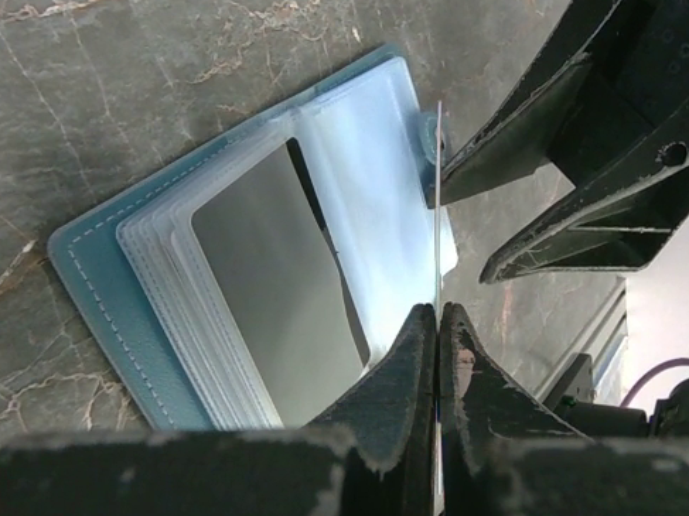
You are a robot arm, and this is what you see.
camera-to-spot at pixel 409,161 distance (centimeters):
23.9
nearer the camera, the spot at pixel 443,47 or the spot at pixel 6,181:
spot at pixel 6,181
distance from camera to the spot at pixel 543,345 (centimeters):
43.3
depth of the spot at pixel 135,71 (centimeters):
15.9
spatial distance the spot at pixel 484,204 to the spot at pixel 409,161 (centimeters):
11.1
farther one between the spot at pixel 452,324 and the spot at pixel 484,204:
spot at pixel 484,204
